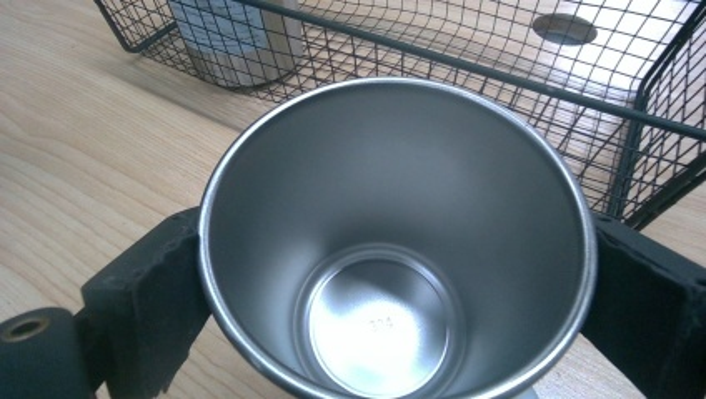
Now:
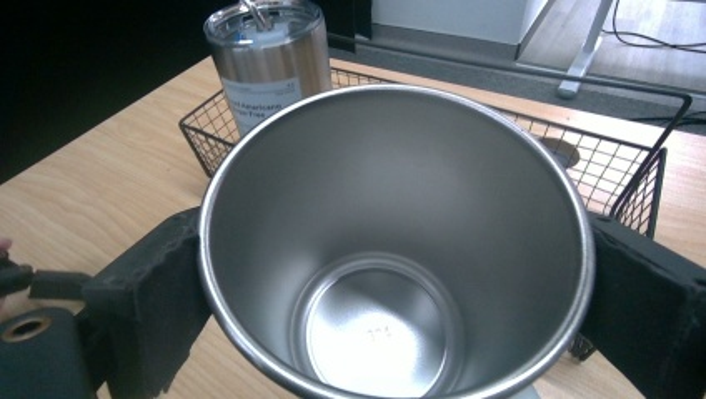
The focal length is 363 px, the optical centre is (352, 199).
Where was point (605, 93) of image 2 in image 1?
hidden
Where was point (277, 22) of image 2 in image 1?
out of view
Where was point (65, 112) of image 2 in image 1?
out of view
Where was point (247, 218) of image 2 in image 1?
on the gripper
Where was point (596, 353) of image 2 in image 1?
hidden
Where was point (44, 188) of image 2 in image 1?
out of view
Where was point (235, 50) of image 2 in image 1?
out of view
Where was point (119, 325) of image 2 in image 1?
on the gripper
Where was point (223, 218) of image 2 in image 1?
on the gripper
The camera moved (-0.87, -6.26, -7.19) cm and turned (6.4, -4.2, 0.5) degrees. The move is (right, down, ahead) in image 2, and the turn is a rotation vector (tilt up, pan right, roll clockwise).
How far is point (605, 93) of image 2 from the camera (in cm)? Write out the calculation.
In image 1: hidden, so can't triangulate
Depth ≈ 144.2 cm
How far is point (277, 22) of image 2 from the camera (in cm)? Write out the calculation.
In image 1: out of view, so can't triangulate
Depth ≈ 26.2 cm
